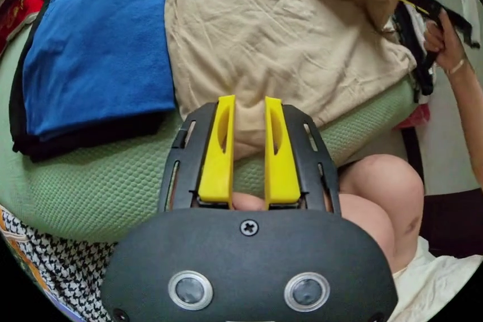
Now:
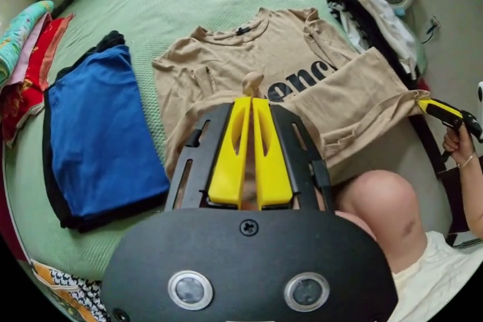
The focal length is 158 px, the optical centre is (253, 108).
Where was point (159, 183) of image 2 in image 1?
[160, 96]
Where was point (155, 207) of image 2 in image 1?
[141, 137]
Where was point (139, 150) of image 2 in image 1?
[146, 47]
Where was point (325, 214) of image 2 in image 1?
on the gripper
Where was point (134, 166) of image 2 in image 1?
[131, 66]
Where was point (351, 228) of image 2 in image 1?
on the gripper
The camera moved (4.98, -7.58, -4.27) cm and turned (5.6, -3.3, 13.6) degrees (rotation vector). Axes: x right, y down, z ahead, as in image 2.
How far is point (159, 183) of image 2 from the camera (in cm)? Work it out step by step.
In image 1: (160, 96)
Lens distortion: too large to triangulate
Estimated depth ≈ 16.7 cm
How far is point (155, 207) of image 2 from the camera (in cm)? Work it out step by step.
In image 1: (141, 137)
Lens distortion: too large to triangulate
Estimated depth ≈ 16.8 cm
